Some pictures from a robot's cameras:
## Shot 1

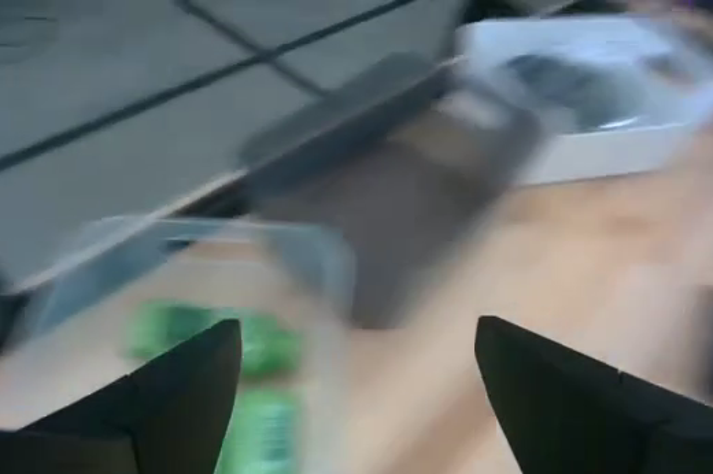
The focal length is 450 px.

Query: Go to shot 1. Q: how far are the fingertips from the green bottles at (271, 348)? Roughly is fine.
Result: 172 mm.
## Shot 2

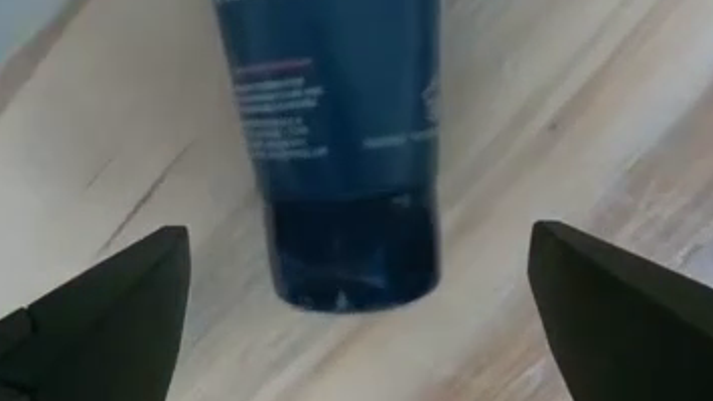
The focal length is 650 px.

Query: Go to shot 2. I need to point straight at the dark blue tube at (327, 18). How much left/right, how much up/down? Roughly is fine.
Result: Left by 7 mm, up by 36 mm.
